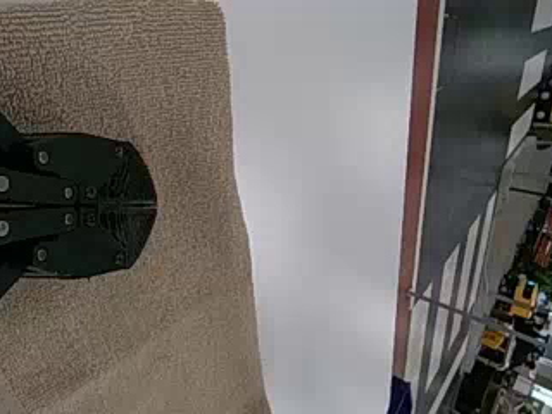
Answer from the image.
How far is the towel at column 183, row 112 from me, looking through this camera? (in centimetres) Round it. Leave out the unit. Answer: 21
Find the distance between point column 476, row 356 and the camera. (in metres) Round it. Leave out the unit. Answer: 7.39
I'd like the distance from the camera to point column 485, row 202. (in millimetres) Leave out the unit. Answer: 5141
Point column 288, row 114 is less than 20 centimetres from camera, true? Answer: No.
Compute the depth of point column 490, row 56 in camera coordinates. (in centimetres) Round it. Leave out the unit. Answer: 380
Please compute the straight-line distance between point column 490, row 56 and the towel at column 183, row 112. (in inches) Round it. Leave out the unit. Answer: 178
